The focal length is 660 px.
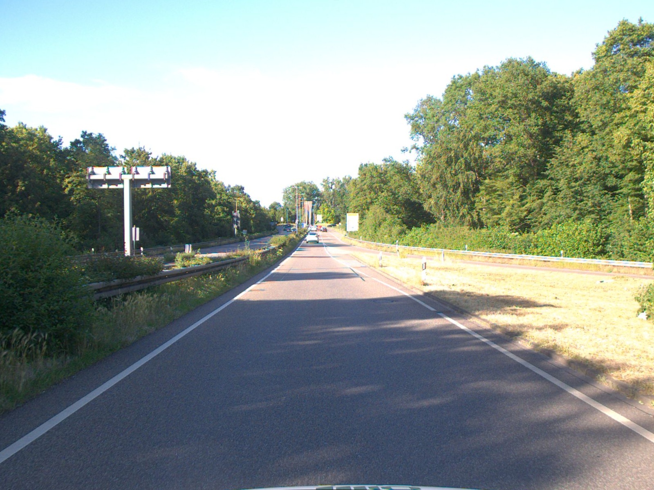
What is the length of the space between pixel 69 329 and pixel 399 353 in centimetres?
440

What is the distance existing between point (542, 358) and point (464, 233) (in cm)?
5650

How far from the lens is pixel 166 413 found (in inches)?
238

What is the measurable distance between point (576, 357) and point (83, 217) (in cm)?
7367

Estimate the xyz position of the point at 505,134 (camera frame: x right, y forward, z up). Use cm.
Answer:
(2045, 7558, 1215)

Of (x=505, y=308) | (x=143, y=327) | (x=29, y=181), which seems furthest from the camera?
(x=29, y=181)

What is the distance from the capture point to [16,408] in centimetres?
616

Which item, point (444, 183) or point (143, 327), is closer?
point (143, 327)

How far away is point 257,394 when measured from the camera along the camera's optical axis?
6710 millimetres

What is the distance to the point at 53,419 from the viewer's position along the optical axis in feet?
19.2

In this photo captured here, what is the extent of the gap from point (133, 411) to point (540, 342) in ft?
20.6

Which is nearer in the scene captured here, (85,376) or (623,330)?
(85,376)

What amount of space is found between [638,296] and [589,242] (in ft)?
115

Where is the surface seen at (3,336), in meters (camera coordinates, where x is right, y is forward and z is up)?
(-3.63, 7.46, -0.98)

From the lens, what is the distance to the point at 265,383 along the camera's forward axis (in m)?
7.34

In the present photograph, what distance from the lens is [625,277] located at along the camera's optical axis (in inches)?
1452

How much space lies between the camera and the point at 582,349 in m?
9.21

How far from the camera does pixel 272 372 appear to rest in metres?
7.86

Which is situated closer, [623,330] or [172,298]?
[623,330]

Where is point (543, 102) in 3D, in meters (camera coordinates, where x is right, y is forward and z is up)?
(23.53, 71.43, 14.76)

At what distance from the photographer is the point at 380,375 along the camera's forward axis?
7780mm

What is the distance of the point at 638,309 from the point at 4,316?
15167 millimetres

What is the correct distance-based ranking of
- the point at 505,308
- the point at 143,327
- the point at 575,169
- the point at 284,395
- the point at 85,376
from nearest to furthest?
the point at 284,395 < the point at 85,376 < the point at 143,327 < the point at 505,308 < the point at 575,169
